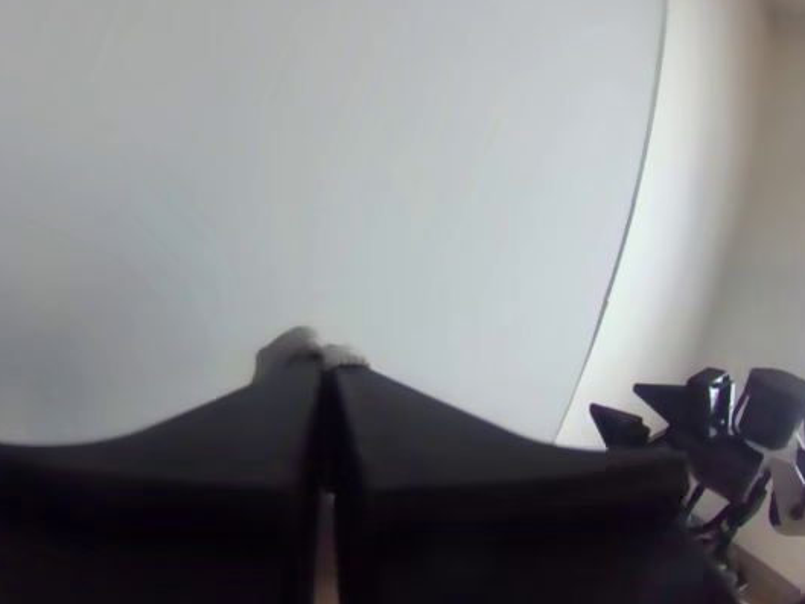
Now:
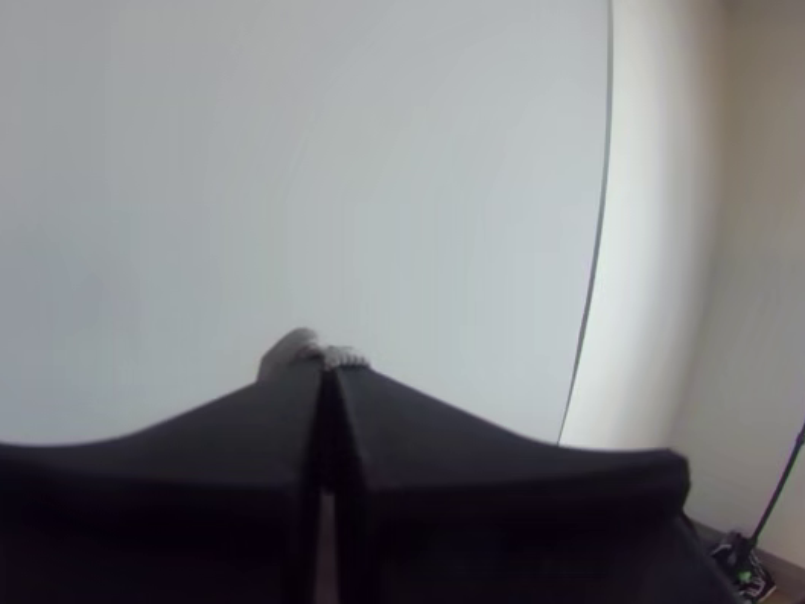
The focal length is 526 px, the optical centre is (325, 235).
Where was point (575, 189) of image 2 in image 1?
[612, 175]
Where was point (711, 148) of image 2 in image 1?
[740, 154]
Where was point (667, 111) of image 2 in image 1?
[703, 114]
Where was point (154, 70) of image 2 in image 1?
[271, 30]
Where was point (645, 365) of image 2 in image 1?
[653, 348]
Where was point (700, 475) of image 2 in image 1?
hidden
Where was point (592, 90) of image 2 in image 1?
[638, 87]
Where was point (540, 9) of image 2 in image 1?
[602, 9]
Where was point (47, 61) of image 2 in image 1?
[178, 12]
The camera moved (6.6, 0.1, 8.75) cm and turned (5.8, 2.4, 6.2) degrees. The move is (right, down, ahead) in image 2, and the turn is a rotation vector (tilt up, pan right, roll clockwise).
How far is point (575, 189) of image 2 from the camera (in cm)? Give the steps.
Match in image 1: (612, 175)
Lens distortion: too large to triangulate
Depth by eye ≈ 90.8 cm
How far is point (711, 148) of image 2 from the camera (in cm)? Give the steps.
Match in image 1: (740, 154)
Lens distortion: too large to triangulate
Depth by eye ≈ 132.9 cm
